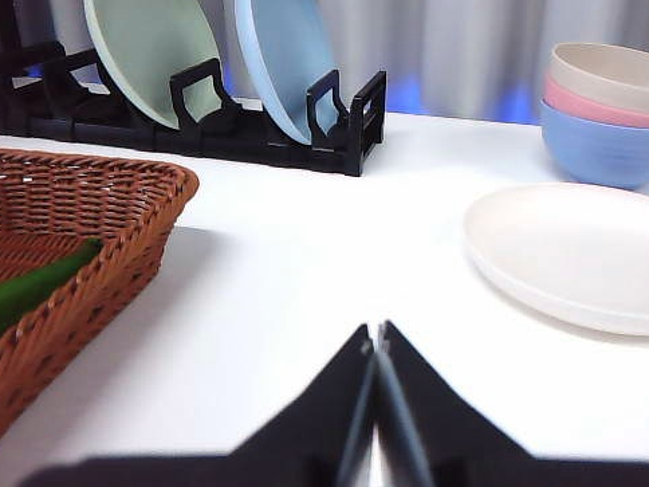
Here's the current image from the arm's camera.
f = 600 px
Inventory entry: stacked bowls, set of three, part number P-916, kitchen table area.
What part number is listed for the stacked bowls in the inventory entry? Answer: P-916
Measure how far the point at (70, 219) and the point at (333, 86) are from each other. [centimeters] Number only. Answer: 32.3
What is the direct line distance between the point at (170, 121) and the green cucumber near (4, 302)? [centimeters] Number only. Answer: 34.5
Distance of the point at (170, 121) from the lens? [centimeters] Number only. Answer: 63.5
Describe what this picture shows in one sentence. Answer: A dark gripper points across a white table holding a brown woven basket with a long green item in it, a black rack with a green and a blue plate, a pale plate lying flat, and a stack of three bowls.
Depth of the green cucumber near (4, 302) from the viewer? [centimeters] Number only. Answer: 32.7
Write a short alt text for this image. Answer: A robot gripper over a white table with plates, bowls and a woven basket.
